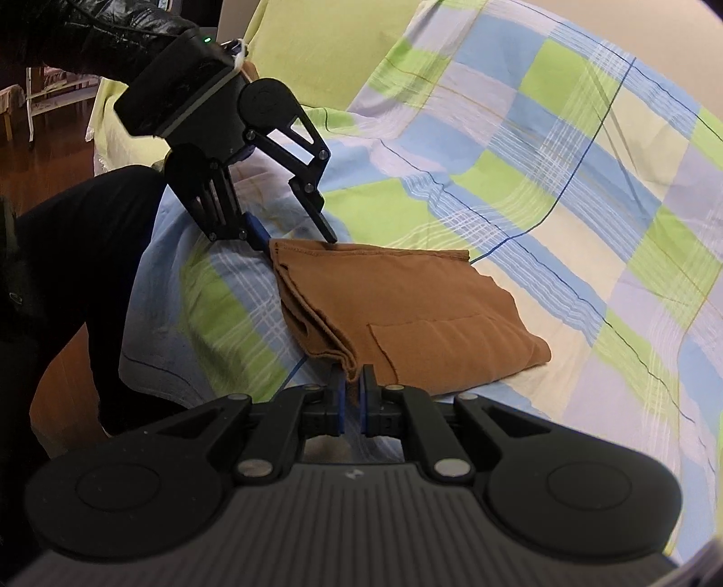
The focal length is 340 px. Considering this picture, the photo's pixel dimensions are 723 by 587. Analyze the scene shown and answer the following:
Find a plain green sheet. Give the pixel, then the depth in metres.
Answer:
(324, 50), 0.725 metres

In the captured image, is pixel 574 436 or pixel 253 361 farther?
pixel 253 361

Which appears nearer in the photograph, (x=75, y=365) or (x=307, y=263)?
(x=307, y=263)

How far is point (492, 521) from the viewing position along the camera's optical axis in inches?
1.66

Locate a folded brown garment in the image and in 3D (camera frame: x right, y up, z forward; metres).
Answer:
(416,311), at (0.037, -0.009, 0.217)

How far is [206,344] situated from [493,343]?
220 mm

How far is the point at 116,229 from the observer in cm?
31.9

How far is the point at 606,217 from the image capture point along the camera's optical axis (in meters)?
0.449

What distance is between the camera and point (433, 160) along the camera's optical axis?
535 millimetres

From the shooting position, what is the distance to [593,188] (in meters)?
0.450

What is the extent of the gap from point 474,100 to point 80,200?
0.655 m

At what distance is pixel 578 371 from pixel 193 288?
0.359 meters

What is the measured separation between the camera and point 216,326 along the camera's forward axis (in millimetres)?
249

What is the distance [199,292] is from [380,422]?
225mm

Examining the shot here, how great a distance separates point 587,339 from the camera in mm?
297

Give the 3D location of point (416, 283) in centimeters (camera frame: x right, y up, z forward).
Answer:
(4.4, 1.1, 25.8)

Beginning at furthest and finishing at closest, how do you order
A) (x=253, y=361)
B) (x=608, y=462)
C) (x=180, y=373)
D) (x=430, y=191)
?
(x=430, y=191) > (x=180, y=373) > (x=253, y=361) > (x=608, y=462)

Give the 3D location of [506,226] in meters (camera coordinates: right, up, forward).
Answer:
(0.202, 0.097, 0.423)

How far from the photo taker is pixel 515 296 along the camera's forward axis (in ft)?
1.026
